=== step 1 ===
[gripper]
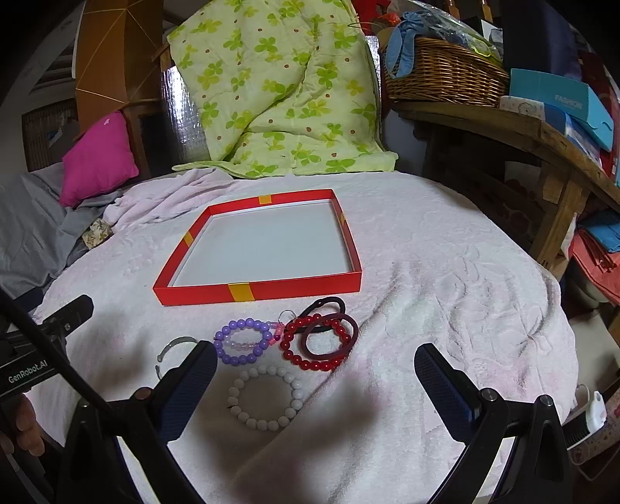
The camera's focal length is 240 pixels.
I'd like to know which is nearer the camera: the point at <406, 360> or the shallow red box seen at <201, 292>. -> the point at <406, 360>
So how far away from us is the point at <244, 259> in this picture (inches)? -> 13.2 inches
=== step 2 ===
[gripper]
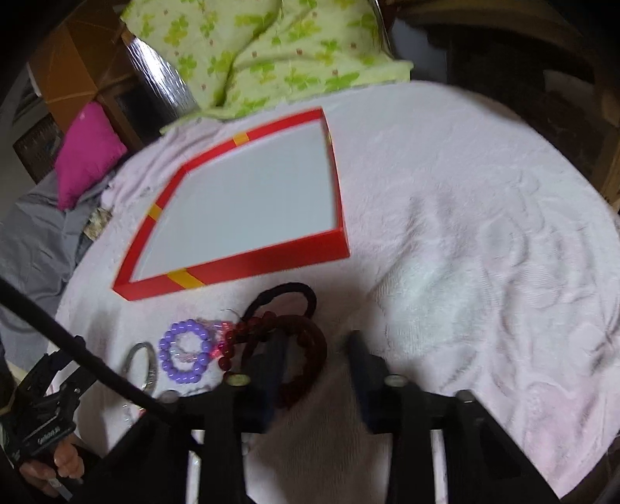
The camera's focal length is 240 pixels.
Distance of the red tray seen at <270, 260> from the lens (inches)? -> 6.5 inches
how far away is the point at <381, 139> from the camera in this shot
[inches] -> 9.9 inches
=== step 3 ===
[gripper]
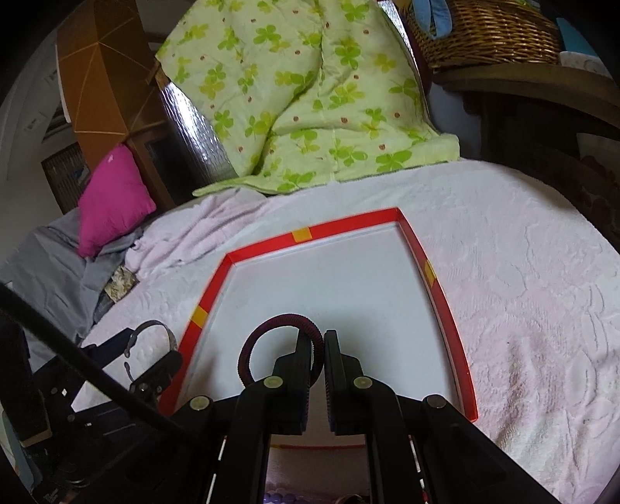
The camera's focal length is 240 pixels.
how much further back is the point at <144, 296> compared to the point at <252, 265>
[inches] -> 3.9 inches
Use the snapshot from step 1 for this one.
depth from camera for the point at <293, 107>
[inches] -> 30.5 inches
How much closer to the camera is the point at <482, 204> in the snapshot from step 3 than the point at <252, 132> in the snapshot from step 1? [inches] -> 20.3 inches
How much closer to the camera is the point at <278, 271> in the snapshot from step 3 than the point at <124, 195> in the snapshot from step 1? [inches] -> 11.4 inches
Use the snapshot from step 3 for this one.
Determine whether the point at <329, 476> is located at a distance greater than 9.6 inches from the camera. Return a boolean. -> false
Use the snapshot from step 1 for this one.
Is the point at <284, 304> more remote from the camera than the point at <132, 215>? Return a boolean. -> false
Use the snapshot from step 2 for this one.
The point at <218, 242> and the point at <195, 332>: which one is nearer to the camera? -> the point at <195, 332>
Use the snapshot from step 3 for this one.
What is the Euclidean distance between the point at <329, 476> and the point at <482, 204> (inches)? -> 15.5 inches
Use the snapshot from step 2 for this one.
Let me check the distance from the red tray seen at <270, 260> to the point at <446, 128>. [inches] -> 11.1 inches
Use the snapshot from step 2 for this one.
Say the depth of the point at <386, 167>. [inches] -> 8.7 inches
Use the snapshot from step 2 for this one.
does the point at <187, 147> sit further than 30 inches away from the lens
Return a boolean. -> false
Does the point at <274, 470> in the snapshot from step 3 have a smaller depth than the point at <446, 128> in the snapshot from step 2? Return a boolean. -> true
